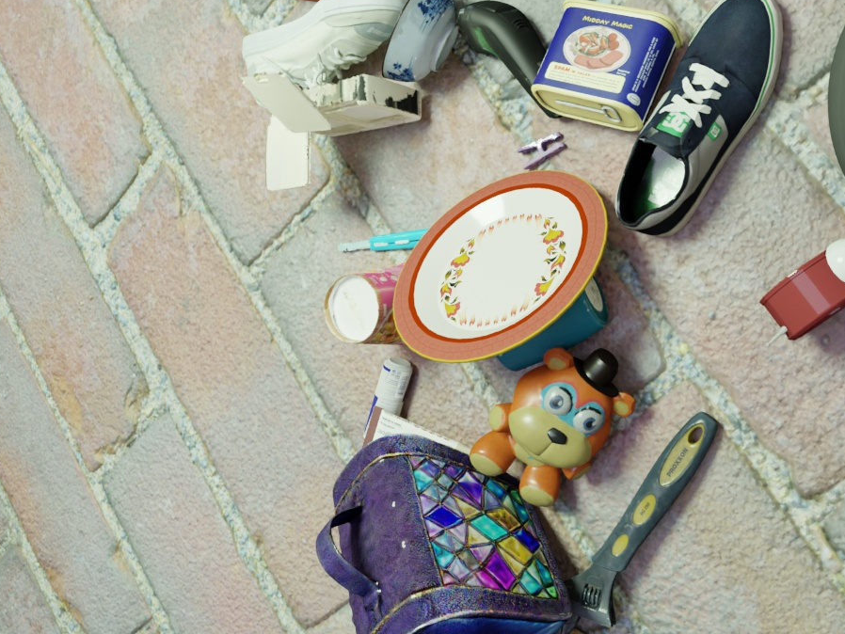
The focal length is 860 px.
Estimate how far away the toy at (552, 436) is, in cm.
82.5
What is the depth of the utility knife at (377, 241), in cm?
95.4
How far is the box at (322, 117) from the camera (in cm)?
87.9
